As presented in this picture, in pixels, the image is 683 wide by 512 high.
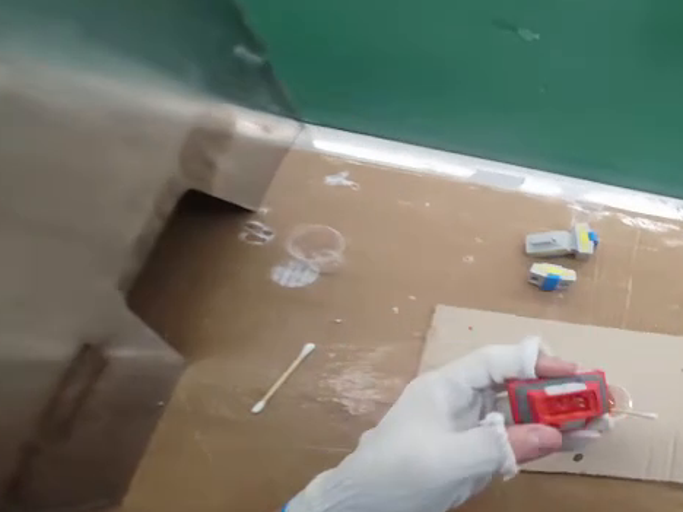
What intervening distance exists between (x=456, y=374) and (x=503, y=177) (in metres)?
0.287

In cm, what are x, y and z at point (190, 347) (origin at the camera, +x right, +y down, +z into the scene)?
(-10.1, 8.9, 39.4)

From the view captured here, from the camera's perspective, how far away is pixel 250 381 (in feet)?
1.193

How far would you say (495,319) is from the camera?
34.4 cm

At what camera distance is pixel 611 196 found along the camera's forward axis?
1.268ft

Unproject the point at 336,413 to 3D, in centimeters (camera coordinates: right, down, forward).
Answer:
(-1.1, 14.4, 33.8)

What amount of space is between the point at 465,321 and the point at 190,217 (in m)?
0.230

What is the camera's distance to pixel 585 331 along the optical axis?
0.323 metres

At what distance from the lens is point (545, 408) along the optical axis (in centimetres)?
17.6

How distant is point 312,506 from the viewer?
0.205m

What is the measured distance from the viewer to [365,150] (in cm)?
46.6

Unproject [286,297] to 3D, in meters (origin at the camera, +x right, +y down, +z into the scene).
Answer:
(-0.039, 0.042, 0.395)

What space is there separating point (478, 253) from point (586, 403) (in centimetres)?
22.5

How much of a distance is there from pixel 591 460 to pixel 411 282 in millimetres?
230

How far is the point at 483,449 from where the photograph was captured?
16.2 cm

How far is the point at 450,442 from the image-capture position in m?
0.175
